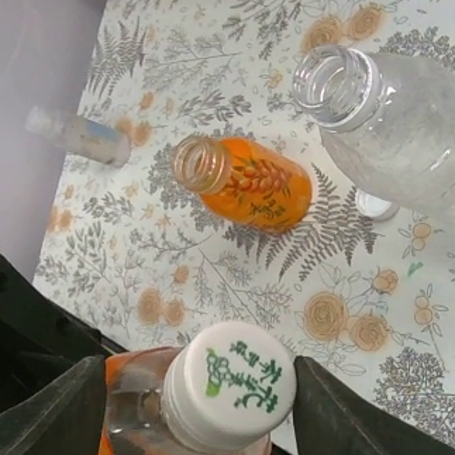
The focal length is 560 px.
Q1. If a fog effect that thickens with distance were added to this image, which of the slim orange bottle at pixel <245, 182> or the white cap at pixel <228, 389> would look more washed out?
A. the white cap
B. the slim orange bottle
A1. B. the slim orange bottle

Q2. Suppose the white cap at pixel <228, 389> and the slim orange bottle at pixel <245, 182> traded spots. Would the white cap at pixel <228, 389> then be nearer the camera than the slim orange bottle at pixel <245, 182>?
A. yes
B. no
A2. B. no

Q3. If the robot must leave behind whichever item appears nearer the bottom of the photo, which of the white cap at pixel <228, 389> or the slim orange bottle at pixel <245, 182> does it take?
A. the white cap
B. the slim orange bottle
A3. B. the slim orange bottle

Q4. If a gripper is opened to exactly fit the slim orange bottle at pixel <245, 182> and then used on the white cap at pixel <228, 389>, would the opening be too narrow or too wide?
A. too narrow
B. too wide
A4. B. too wide

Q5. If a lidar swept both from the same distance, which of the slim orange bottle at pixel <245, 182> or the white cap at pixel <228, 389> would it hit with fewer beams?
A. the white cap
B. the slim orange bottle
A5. A. the white cap

